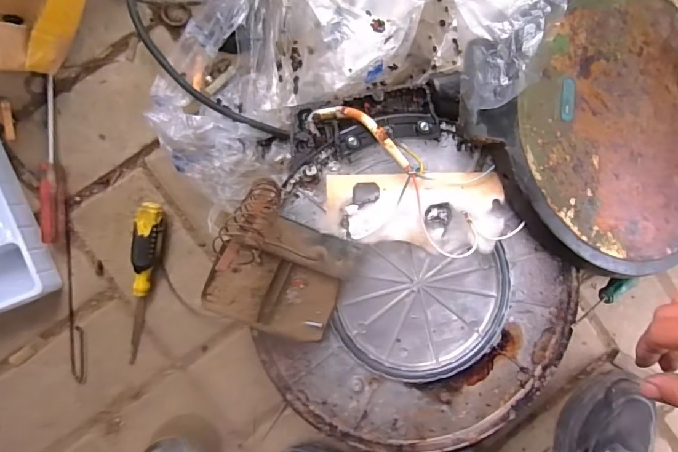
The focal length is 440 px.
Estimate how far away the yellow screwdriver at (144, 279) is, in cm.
44.8
